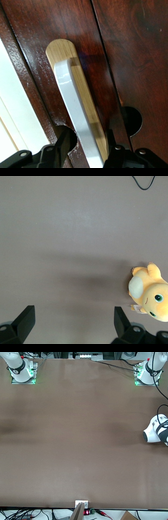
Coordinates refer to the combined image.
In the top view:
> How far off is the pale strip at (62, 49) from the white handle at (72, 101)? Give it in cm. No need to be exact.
Around 5 cm.
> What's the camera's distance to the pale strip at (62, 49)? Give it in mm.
Around 137 mm.
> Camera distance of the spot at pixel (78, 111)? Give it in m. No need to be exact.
Around 0.12 m.
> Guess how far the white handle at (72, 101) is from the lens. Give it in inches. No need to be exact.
Around 5 in.
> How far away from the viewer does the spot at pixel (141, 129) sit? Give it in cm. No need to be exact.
Around 16 cm.
